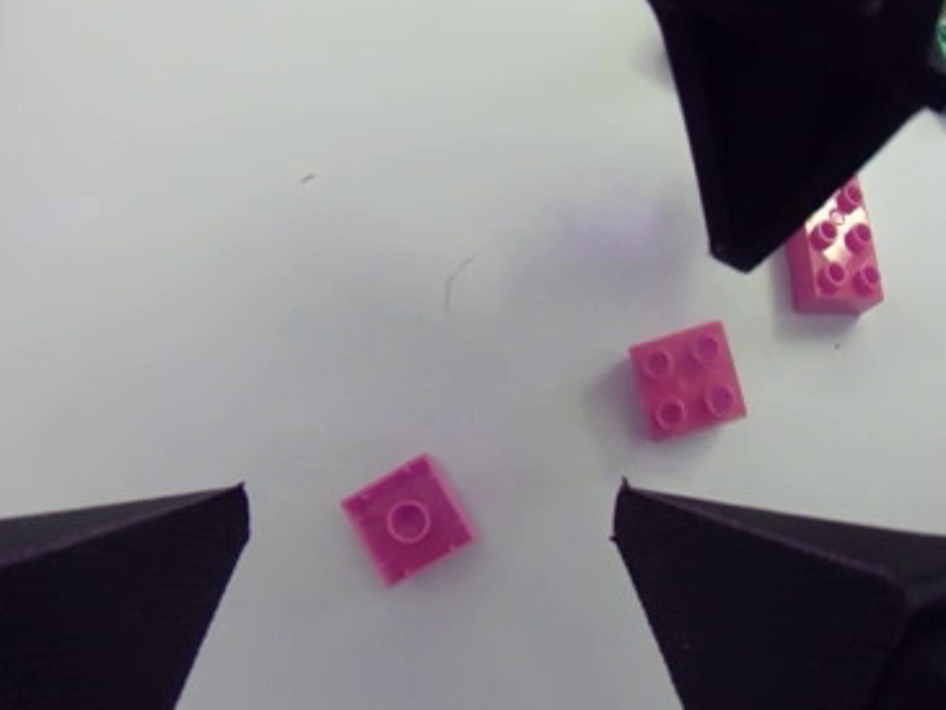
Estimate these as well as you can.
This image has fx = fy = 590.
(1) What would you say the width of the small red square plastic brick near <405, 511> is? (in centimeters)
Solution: Around 3.2 cm.
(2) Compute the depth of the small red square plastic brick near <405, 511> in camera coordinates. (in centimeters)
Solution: Around 17.7 cm.
